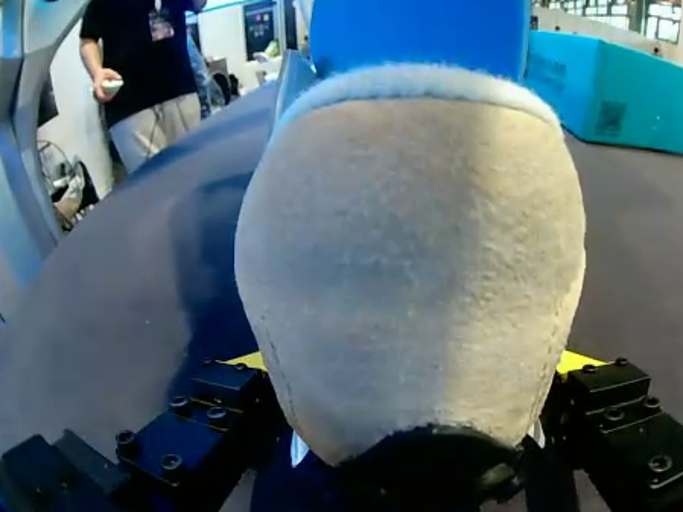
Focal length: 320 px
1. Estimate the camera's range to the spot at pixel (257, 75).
That's 3924 mm.
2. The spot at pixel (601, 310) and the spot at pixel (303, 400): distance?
Somewhere around 160 mm.
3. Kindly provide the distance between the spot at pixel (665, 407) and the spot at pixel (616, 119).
approx 374 mm
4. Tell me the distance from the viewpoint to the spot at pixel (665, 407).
Somewhere near 76 mm.
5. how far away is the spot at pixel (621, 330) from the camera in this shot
116 mm or so.
